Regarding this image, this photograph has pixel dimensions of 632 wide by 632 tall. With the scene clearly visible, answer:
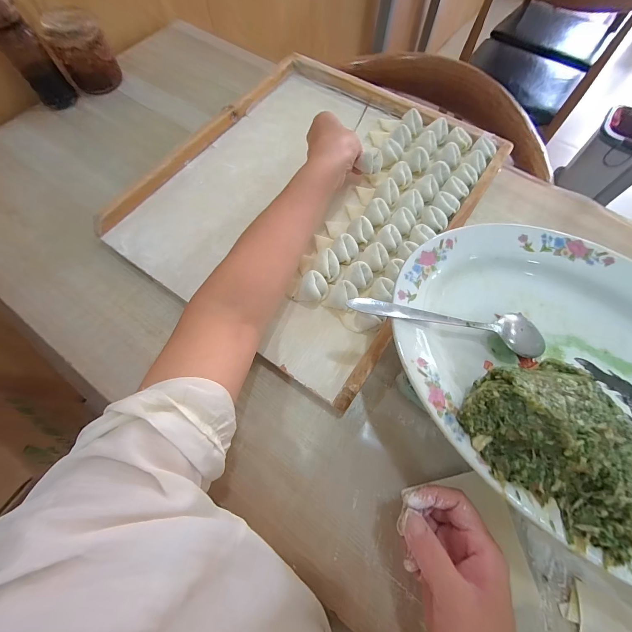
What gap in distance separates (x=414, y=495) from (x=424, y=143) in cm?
43.7

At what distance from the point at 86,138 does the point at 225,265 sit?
17.71 inches

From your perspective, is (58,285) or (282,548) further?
(58,285)

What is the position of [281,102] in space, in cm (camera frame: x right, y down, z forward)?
(-5.6, -35.3, 48.8)

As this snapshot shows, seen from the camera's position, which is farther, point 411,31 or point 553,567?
point 411,31

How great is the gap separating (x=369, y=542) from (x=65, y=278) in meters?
0.464

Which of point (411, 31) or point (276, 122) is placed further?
point (411, 31)

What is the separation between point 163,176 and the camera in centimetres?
41.2

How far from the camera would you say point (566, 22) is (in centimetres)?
135.1

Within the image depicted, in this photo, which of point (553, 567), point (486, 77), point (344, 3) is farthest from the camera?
point (344, 3)

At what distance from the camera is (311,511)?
0.285m

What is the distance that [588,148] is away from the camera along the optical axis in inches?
49.80

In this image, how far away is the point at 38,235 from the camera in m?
0.403

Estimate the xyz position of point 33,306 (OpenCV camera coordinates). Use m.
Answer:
(-0.344, -0.011, 0.359)

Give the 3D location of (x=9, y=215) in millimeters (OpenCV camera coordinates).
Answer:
(-428, -140, 412)

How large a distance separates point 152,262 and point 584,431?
0.440 m

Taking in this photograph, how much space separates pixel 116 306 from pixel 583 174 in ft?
5.933

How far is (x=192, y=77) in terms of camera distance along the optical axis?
0.568 m

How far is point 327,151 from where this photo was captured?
12.96 inches

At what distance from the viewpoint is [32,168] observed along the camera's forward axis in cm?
45.2

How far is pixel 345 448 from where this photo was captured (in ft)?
0.996

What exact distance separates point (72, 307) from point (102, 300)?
1.36 inches

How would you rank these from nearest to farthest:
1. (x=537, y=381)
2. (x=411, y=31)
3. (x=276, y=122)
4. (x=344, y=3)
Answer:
(x=537, y=381)
(x=276, y=122)
(x=344, y=3)
(x=411, y=31)
